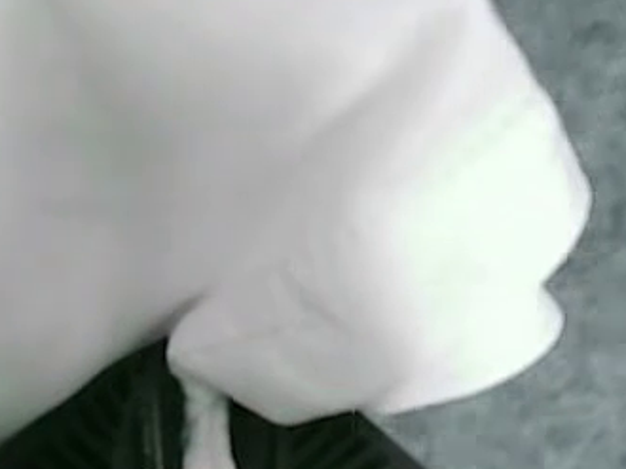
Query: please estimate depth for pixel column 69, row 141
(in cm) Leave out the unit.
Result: 12.9
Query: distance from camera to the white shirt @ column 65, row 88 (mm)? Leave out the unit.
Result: 127
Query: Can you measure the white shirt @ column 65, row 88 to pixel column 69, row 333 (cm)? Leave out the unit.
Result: 3.9
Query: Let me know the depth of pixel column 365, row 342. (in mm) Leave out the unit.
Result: 131
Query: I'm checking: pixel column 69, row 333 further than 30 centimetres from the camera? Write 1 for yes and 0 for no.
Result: 0
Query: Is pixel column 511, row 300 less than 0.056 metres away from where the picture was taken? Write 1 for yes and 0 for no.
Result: 0
